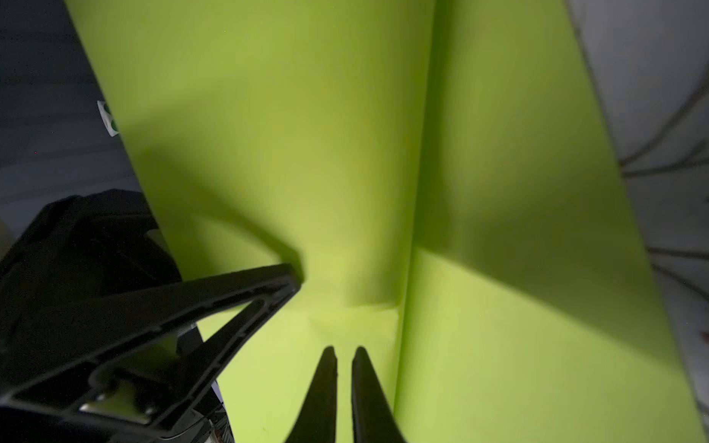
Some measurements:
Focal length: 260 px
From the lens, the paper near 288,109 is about 3.0 inches away.
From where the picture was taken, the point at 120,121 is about 3.5 inches away.
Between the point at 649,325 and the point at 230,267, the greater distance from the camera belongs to the point at 230,267.
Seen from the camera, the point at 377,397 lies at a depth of 2.8 inches.
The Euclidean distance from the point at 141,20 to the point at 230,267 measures 3.2 inches.
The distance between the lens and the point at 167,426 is 3.5 inches.
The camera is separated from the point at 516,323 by 3.9 inches.
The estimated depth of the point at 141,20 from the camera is 2.8 inches.
